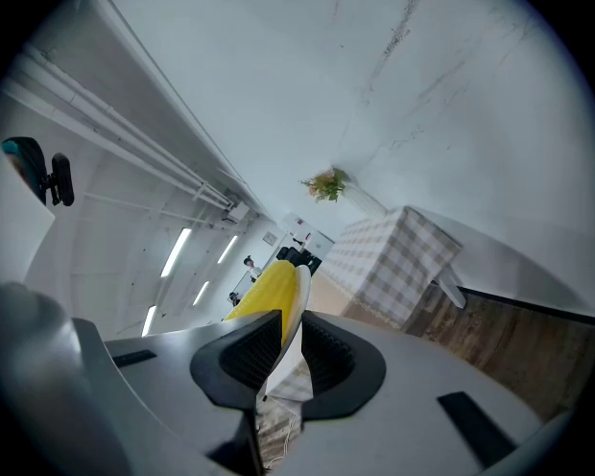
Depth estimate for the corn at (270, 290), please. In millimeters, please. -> Somewhere near 122 mm.
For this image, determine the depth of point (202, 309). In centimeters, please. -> 454.0 cm, roughly.
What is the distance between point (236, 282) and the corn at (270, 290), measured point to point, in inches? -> Approximately 208.2 in.
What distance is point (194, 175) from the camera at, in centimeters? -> About 187.3 cm.
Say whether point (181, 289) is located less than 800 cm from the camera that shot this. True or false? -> true
